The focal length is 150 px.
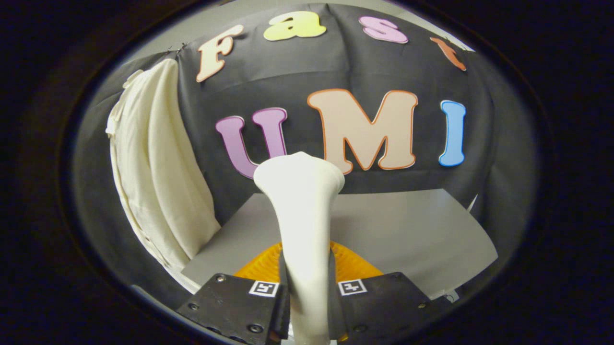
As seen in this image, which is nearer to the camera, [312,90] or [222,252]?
[222,252]

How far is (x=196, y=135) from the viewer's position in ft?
1.67

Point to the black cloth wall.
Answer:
[479,158]

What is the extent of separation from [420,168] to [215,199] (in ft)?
3.07

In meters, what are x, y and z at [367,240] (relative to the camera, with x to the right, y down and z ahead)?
(0.100, 0.134, 0.243)

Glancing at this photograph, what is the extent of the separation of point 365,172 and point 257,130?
1.323 feet

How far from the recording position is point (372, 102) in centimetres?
39.5

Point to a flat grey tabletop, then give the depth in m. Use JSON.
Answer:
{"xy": [412, 230], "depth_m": 0.243}

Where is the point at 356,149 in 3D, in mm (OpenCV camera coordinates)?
(145, -99, 475)

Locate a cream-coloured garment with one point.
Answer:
(153, 168)

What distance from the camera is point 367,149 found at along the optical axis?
0.47 m

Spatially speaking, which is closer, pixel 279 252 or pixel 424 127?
pixel 279 252

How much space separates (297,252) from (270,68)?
55.4cm

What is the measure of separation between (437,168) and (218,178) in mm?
926

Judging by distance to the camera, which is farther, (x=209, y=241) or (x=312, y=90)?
(x=312, y=90)

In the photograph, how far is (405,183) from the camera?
0.51m

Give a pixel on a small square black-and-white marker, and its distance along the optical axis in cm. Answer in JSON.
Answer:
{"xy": [264, 287], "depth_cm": 5.9}

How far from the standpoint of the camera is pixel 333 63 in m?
0.35

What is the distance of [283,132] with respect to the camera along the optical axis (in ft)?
1.56

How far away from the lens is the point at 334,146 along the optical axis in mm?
480

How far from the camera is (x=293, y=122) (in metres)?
0.46
